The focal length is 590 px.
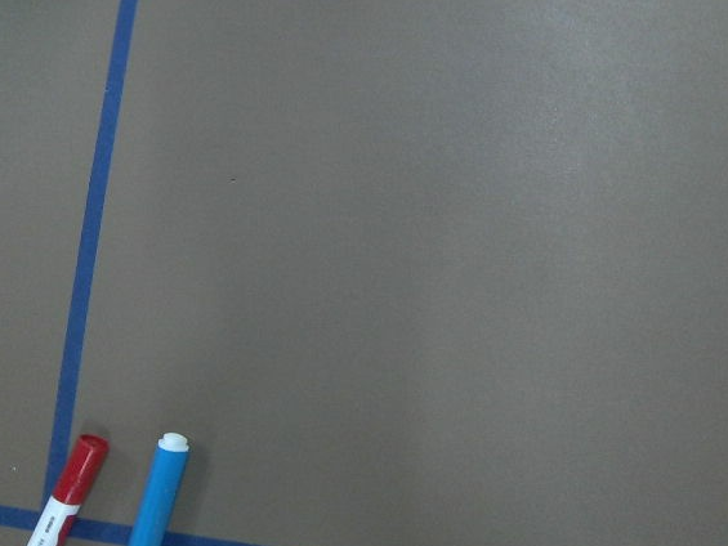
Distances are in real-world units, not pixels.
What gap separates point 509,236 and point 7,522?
29.5cm

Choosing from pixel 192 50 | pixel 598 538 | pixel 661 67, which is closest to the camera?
pixel 598 538

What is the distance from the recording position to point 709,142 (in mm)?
295

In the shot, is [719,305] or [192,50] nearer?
[719,305]

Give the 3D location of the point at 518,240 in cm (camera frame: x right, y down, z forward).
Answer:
(7.7, -1.6, 29.8)

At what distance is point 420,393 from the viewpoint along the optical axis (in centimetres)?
29.3

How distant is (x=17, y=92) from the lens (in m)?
0.331

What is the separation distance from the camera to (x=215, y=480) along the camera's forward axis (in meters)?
0.297

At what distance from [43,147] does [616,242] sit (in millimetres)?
308

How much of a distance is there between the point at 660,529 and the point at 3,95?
0.409 meters

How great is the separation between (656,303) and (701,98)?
0.107 meters

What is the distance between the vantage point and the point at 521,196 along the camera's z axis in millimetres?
300

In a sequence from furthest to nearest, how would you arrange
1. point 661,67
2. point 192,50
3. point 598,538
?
1. point 192,50
2. point 661,67
3. point 598,538

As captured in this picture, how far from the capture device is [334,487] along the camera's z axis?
0.292 meters

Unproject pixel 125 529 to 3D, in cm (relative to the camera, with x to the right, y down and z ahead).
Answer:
(-12.0, 12.9, 29.9)

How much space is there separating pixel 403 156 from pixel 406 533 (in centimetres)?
18.7

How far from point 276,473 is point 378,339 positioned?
3.27 inches

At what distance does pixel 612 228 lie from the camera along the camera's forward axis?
0.965 ft

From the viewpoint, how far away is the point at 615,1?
30.7 cm

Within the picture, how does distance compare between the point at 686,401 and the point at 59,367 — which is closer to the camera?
the point at 686,401

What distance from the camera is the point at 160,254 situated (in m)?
0.313

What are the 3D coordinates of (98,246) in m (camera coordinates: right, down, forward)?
(-0.142, -0.014, 0.317)

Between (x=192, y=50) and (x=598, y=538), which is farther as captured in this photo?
(x=192, y=50)
